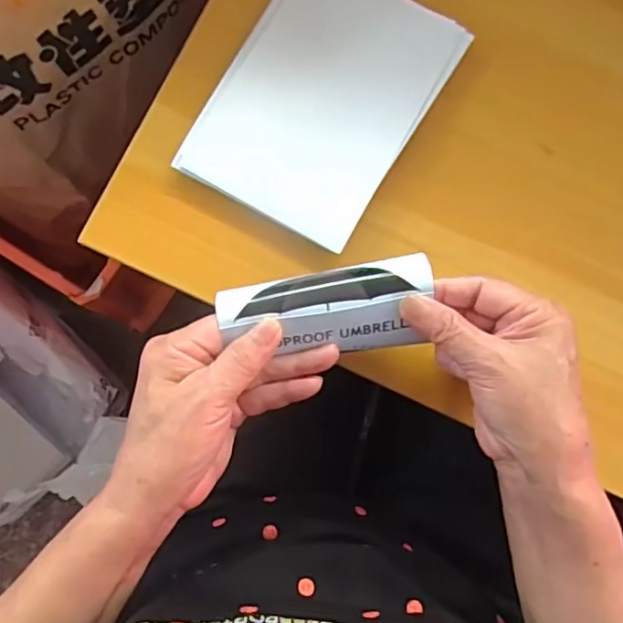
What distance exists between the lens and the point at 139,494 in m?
0.29

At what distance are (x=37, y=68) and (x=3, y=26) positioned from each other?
4.3 centimetres

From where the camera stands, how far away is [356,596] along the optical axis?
33.4 cm

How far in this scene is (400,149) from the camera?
15.16 inches

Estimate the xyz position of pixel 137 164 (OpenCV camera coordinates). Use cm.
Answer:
(-11.7, -9.8, 38.3)

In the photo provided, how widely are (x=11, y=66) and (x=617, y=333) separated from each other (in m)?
0.50

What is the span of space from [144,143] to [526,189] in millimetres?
266

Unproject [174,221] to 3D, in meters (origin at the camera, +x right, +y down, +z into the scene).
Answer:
(-0.092, -0.060, 0.383)

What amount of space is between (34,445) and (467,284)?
0.70 m

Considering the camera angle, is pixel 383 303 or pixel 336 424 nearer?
pixel 383 303

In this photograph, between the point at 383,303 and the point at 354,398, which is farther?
the point at 354,398

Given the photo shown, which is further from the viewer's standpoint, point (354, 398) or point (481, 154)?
point (354, 398)

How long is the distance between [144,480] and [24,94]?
0.37 meters

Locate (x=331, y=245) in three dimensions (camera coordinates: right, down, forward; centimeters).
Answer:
(1.3, -4.3, 37.5)

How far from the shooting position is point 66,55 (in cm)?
46.7

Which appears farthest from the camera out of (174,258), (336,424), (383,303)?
(336,424)

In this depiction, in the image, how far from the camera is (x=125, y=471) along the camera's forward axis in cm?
29.0

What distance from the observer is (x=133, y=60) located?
52.9 cm

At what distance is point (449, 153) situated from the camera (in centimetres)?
39.8

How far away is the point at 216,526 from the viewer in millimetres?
389

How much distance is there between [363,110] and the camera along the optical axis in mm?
388

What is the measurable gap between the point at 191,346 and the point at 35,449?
2.003 feet

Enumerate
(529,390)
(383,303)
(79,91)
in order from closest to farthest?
1. (529,390)
2. (383,303)
3. (79,91)
